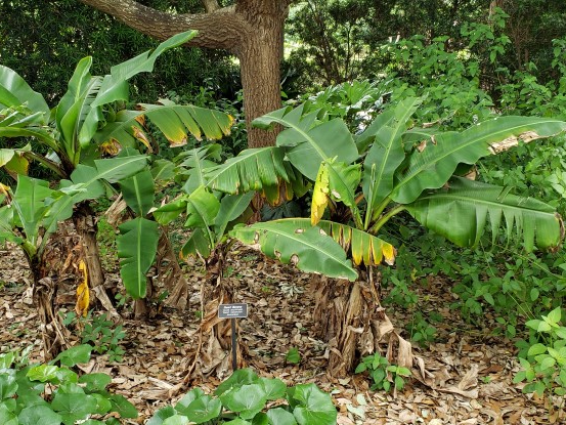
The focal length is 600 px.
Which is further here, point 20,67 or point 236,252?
point 20,67

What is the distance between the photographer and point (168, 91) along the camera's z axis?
795cm

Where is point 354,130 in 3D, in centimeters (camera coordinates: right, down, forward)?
(73, -83, 608)

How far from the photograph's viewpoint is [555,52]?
4737 millimetres

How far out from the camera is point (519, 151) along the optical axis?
4.33 meters

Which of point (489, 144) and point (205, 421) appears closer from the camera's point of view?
point (205, 421)

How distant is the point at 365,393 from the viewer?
12.8ft

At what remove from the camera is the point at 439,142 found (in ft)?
12.2

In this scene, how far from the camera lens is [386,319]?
3912mm

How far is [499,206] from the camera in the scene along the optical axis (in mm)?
3606

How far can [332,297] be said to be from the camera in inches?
163

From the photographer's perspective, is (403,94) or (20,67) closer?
(403,94)

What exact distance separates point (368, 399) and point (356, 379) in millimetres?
193

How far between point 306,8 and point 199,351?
24.5ft

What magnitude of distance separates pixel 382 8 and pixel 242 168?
261 inches

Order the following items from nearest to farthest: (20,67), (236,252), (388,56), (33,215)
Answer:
(33,215) < (236,252) < (20,67) < (388,56)

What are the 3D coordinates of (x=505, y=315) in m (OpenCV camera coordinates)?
(1.79, 0.83, 4.82)

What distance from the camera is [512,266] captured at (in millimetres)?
4082

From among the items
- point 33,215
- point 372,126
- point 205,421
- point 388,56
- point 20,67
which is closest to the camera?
point 205,421

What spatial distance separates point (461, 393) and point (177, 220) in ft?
12.4

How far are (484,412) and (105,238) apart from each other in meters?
4.18

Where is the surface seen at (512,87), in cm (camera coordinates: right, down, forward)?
(180, -98, 470)

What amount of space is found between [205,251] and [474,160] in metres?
1.83
